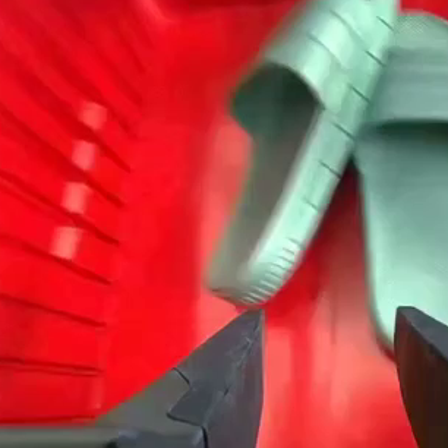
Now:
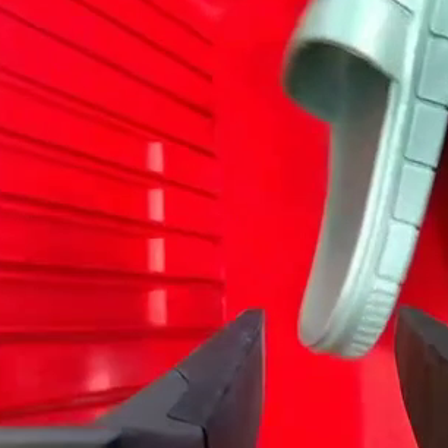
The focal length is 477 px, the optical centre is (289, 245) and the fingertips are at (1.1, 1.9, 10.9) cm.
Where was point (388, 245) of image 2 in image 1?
[297, 219]
